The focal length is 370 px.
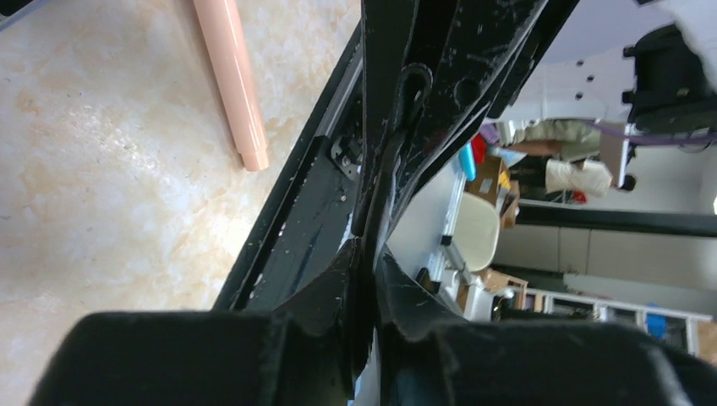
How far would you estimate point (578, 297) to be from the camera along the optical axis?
3.93 m

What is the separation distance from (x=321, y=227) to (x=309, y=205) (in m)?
0.04

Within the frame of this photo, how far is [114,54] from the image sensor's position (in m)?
0.27

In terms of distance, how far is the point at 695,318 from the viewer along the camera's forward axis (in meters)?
3.37

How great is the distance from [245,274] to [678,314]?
4602mm

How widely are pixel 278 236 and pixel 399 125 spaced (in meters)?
0.32

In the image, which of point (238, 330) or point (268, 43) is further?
point (268, 43)

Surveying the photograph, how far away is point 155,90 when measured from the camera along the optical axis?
0.975ft

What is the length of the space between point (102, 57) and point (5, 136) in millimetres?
83

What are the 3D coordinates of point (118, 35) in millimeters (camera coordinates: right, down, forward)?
(-184, -125, 271)

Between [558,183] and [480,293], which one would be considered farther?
[558,183]

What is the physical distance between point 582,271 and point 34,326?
4931mm

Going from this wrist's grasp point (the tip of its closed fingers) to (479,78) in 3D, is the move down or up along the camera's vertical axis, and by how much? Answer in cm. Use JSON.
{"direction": "up", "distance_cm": 5.8}

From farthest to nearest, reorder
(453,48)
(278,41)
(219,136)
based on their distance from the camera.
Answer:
(278,41) > (219,136) > (453,48)

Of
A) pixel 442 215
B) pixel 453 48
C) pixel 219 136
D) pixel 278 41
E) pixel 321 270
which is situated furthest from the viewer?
pixel 442 215

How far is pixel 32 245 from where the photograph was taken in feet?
0.77

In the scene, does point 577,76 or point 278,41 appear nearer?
point 577,76

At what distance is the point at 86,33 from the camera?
0.25 m

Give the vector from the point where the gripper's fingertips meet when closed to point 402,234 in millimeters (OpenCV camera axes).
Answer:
(75, 44, 581)

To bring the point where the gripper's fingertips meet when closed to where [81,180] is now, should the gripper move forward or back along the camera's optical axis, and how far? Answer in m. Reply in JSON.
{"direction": "forward", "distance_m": 0.107}

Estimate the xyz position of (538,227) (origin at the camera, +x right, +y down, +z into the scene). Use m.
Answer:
(2.142, 0.296, 4.488)

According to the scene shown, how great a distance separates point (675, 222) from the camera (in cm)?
375.5

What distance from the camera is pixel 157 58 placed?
0.976ft

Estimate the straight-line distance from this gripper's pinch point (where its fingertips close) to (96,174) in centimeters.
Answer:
23.0

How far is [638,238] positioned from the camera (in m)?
3.98

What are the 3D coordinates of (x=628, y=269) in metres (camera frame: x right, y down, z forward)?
(2.942, 0.738, 4.026)

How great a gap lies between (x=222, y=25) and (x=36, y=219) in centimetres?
20.4
